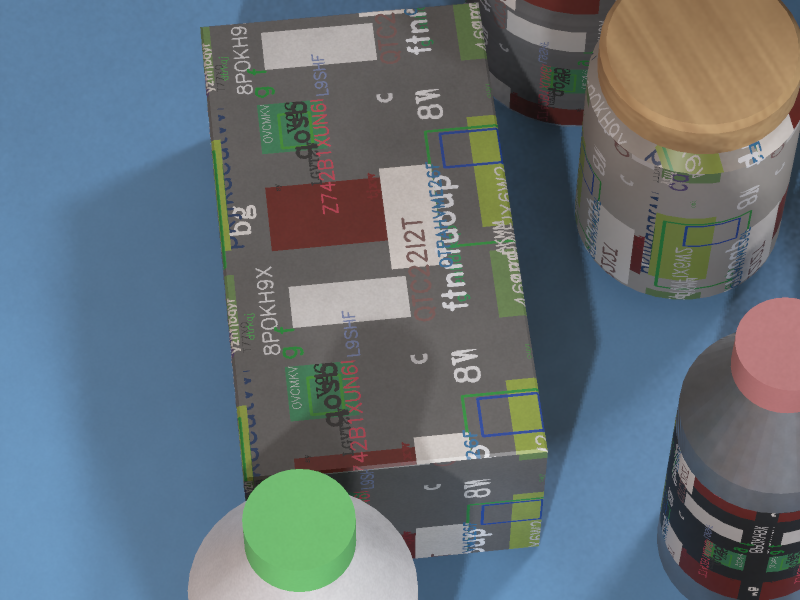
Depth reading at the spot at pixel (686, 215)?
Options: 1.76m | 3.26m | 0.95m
0.95m
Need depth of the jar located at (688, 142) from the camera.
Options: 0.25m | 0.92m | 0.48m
0.92m
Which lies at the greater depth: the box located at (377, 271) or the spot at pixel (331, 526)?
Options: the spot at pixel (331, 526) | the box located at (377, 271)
the box located at (377, 271)
